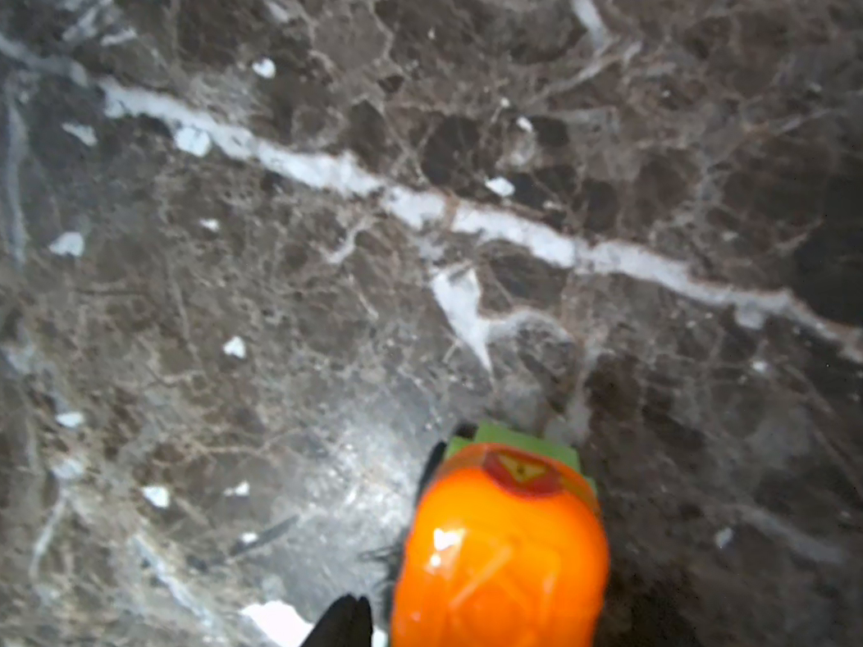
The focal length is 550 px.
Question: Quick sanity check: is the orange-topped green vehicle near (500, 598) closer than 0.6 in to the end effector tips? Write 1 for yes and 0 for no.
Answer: 0

